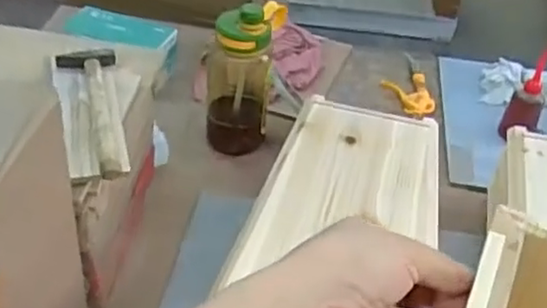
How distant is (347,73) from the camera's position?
1351mm

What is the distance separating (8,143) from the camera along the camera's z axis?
57.4cm

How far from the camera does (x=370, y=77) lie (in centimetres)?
133.0

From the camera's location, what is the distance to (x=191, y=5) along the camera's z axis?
1520 mm

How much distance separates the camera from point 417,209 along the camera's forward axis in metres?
0.862

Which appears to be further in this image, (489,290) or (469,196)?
(469,196)

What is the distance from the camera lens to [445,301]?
15.75 inches

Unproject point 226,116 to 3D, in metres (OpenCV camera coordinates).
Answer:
(-0.077, -0.061, 1.117)

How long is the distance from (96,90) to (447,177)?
60.4 centimetres

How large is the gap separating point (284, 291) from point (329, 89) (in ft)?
3.318

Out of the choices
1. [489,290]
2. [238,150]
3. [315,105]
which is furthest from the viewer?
[238,150]

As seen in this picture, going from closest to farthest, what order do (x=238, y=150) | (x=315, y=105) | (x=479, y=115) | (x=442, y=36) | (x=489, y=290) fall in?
(x=489, y=290), (x=315, y=105), (x=238, y=150), (x=479, y=115), (x=442, y=36)

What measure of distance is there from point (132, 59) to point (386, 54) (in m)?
0.665

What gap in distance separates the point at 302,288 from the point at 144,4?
1307 mm

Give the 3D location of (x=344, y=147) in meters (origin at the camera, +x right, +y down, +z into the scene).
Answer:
(0.098, -0.009, 0.944)

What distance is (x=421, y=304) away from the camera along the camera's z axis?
0.409 m

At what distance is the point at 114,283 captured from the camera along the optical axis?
90.6 cm

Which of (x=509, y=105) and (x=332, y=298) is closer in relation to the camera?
(x=332, y=298)

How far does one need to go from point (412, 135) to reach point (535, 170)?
0.560 ft

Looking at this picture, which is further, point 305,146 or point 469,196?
point 469,196

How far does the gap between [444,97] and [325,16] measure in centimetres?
148.9

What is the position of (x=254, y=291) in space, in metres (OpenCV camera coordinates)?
(-0.009, 0.062, 0.309)

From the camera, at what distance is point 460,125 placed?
1.240 metres
